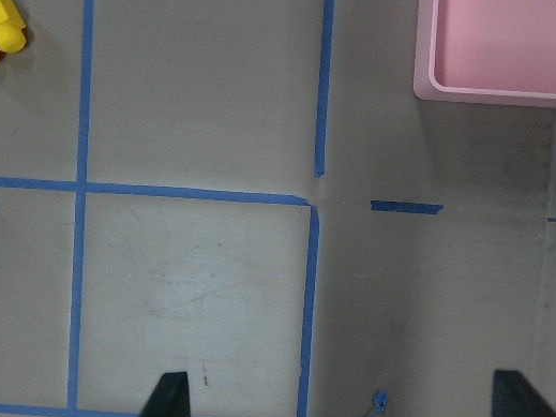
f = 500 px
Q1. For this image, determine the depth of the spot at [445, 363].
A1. 514 millimetres.

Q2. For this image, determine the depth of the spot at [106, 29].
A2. 507 millimetres.

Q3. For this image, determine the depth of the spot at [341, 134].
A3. 502 millimetres.

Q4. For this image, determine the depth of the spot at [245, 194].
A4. 511 millimetres.

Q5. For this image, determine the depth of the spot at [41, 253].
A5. 528 millimetres.

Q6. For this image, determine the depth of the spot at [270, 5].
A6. 496 millimetres.

